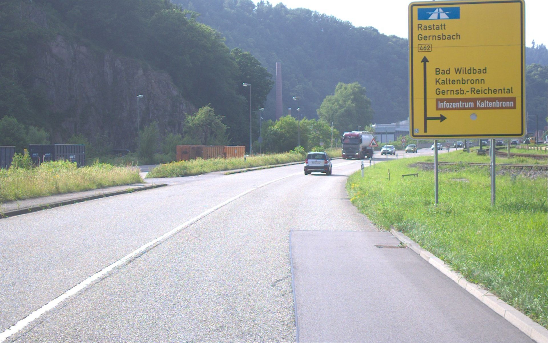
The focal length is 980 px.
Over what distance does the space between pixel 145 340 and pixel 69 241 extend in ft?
29.1

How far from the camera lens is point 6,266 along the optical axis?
13.2 m

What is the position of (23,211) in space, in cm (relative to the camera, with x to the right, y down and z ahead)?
(-592, 103, 2326)

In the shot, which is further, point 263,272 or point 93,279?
point 263,272

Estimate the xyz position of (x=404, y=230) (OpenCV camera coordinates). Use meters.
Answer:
(2.60, 1.21, 19.19)

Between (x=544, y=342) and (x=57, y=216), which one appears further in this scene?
(x=57, y=216)

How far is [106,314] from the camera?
952 centimetres

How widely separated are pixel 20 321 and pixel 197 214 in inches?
626

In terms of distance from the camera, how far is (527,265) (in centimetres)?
1082

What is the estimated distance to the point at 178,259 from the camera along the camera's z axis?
14557 millimetres

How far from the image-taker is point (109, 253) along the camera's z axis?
15141 mm

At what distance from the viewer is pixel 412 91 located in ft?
70.8

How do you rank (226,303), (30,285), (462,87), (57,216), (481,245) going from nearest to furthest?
(226,303)
(30,285)
(481,245)
(462,87)
(57,216)

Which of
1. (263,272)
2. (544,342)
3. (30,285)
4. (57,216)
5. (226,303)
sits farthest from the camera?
(57,216)

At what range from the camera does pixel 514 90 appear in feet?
69.5

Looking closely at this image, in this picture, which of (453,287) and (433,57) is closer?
(453,287)

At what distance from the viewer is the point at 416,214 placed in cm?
2120

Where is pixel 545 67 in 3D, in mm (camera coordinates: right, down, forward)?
(5879, -2158, 21038)

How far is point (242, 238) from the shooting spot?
18.2 meters

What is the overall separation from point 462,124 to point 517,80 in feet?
4.92

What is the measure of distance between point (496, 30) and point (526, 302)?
12748 mm

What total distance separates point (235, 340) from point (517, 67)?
1453 cm

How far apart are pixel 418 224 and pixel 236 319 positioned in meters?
10.4
